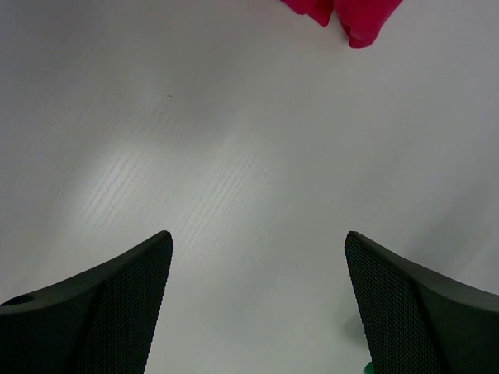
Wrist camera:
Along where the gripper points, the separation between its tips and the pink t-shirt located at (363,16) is 5.9 in.
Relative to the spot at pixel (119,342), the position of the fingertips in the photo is higher.
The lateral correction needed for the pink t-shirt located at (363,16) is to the right.
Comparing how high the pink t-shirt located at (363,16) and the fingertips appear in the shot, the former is higher.
